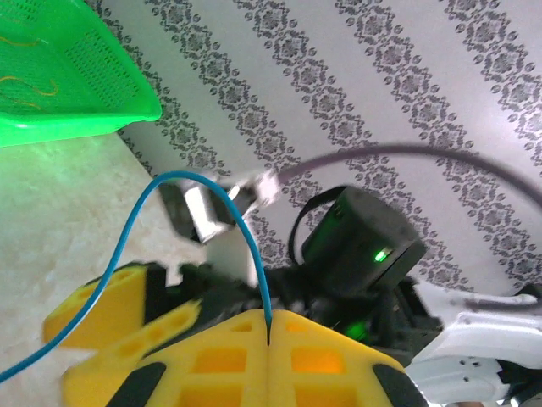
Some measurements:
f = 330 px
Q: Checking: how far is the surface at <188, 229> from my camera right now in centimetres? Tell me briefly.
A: The surface at <188, 229> sits about 19.9 cm away.
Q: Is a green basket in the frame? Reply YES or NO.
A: YES
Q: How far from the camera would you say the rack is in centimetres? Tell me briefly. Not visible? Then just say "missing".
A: missing
